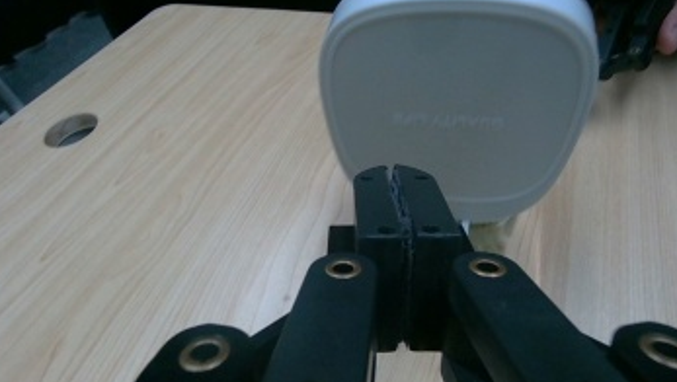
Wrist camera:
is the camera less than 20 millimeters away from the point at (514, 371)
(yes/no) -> no
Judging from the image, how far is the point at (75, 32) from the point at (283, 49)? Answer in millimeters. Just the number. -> 2035
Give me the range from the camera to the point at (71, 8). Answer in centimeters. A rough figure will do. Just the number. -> 198
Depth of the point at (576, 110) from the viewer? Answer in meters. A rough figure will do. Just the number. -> 0.14
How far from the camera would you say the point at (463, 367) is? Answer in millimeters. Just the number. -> 77
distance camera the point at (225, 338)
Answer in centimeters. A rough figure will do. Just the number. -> 6
